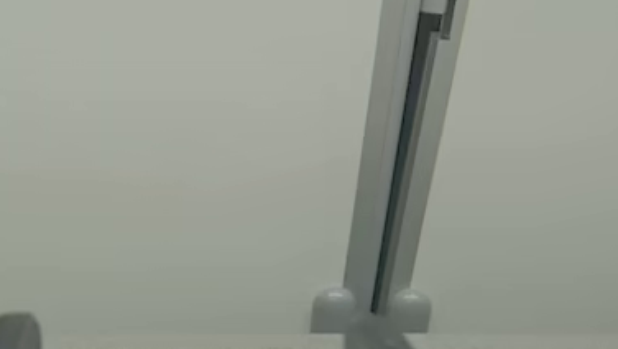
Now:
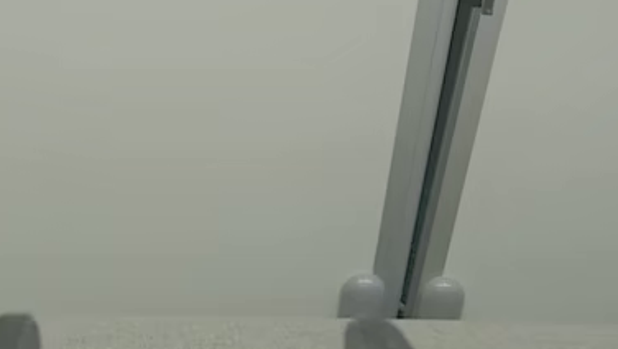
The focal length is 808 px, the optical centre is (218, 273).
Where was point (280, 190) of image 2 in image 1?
[252, 208]
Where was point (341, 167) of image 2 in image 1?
[310, 185]
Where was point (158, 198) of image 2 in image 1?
[134, 218]
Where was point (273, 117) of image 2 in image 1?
[244, 139]
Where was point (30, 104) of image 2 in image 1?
[8, 130]
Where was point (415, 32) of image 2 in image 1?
[377, 56]
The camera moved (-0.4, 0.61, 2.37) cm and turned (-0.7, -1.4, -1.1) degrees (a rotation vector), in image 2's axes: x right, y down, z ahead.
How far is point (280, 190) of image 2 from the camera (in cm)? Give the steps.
In image 1: (252, 208)
Lens distortion: small
Corrected for the turn = (252, 208) rotated by (0.7, 1.4, 1.1) degrees = (273, 199)
Shift in y = 199 - 190 = 9 px, too small to triangulate
Estimated depth ≈ 69.7 cm
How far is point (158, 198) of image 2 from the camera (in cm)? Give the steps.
In image 1: (134, 218)
Lens distortion: small
Corrected for the turn = (134, 218) rotated by (0.7, 1.4, 1.1) degrees = (155, 207)
Shift in y = 207 - 198 = 9 px, too small to triangulate
Estimated depth ≈ 70.3 cm
